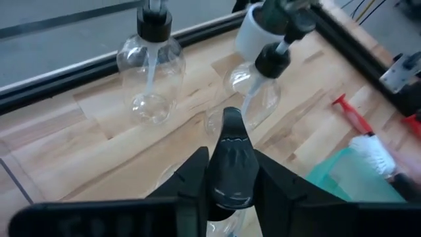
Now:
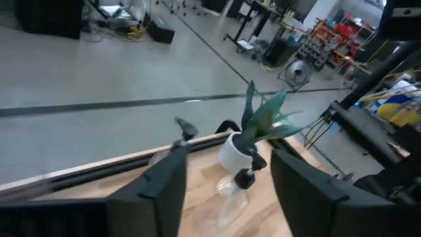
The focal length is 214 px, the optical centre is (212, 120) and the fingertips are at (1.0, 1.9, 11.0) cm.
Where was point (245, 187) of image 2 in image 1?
[273, 76]
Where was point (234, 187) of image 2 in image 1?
[256, 78]
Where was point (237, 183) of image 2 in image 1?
[259, 70]
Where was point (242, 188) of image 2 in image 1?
[268, 77]
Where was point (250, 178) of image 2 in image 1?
[282, 59]
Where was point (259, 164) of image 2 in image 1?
[298, 25]
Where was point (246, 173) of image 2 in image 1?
[274, 51]
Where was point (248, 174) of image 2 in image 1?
[279, 51]
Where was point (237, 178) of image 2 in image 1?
[259, 61]
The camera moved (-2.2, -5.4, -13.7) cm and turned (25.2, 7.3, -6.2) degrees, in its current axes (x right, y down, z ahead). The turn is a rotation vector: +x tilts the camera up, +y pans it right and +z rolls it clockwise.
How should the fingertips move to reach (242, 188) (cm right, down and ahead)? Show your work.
In image 1: (268, 77)
Lens distortion: small
Corrected for the turn = (268, 77) rotated by (-25.2, -7.3, 6.2) degrees = (239, 177)
Parallax in y = 177 - 188 = -11 px
Pixels from centre = 177 - 120 = 57 px
Depth = (focal length * move down - pixels from centre * move ahead) / parallax = (214 * (-5.4) - 57 * (-13.7)) / (-11) = (-1155.6 - (-780.9)) / (-11) = -374.7 / (-11) = 34.1 cm
Right of the camera = (x - centre x) * depth / focal length = (242 - 212) * 34.1 / 214 = 4.8 cm
Down from the camera = (y - centre y) * depth / focal length = (188 - 120) * 34.1 / 214 = 10.8 cm
From the fingertips = (right, down, depth) - fingertips = (4.8, 10.8, 34.1) - (1.0, 1.9, 11.0) = (3.8, 8.9, 23.1) cm
Would closing now pinch that exact spot? no
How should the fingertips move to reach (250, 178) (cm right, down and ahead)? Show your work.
In image 1: (282, 59)
Lens distortion: small
Corrected for the turn = (282, 59) rotated by (-25.2, -7.3, 6.2) degrees = (252, 161)
Parallax in y = 161 - 178 = -17 px
Pixels from centre = 161 - 120 = 41 px
Depth = (focal length * move down - pixels from centre * move ahead) / parallax = (214 * (-5.4) - 41 * (-13.7)) / (-17) = (-1155.6 - (-561.7)) / (-17) = -593.9 / (-17) = 34.9 cm
Right of the camera ~ 6.3 cm
Down from the camera ~ 9.5 cm
From the fingertips = (right, down, depth) - fingertips = (6.3, 9.5, 34.9) - (1.0, 1.9, 11.0) = (5.3, 7.6, 23.9) cm
Would closing now pinch that exact spot? no
